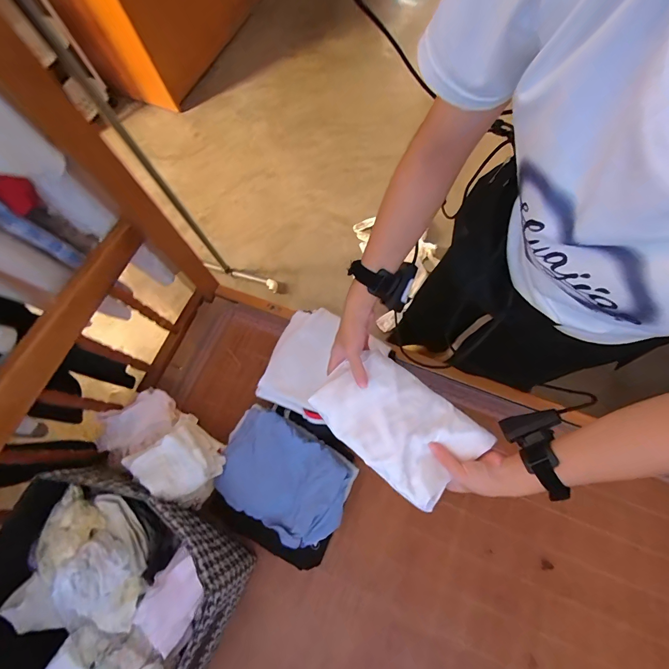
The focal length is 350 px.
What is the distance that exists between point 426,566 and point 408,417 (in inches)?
17.63

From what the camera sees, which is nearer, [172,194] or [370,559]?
[370,559]

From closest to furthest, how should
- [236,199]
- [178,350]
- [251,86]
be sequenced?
[178,350] < [236,199] < [251,86]

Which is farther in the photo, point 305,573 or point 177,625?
point 305,573

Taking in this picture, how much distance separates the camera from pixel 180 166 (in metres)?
1.629

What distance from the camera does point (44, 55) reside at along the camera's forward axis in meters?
1.433

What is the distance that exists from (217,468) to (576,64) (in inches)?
28.81

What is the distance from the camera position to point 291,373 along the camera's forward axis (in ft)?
2.270

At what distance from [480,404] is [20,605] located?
971mm

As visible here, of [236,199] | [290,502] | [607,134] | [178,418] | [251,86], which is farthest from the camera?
[251,86]

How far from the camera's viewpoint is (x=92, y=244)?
0.809m

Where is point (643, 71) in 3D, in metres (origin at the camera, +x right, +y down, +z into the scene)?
(0.147, -0.125, 0.166)

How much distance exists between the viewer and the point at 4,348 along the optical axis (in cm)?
55.0

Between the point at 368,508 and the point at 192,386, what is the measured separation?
50.0 centimetres

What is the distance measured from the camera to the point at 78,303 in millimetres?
584

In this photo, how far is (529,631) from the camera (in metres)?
0.650

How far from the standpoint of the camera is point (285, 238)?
1.427 meters

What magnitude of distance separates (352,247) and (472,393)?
2.582 ft

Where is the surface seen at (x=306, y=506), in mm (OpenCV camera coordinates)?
(-54, 327, 659)

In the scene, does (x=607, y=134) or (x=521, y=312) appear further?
(x=521, y=312)

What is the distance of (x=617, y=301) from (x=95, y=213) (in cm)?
71.8

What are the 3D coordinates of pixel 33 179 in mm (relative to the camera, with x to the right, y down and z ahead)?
(-405, -209, 467)

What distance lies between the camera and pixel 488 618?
0.667m
